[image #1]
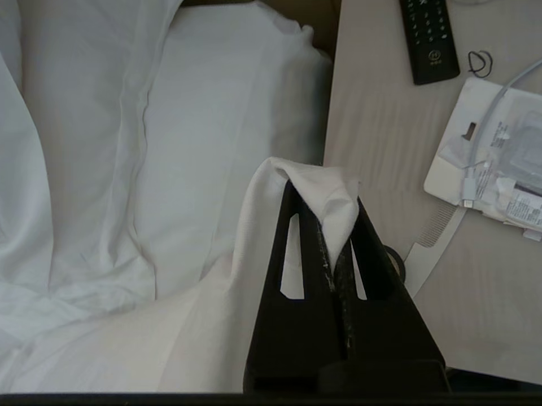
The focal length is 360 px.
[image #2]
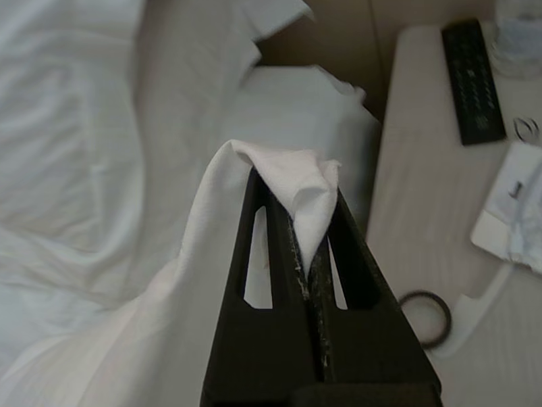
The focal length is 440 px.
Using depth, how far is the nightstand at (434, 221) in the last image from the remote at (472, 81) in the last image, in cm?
19.2 centimetres
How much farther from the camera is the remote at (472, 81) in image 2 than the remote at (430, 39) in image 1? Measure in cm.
14.6 centimetres
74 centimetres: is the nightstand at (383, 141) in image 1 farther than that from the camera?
no
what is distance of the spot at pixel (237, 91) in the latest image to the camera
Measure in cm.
55.2 centimetres
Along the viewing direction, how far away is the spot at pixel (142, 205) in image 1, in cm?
36.8 centimetres
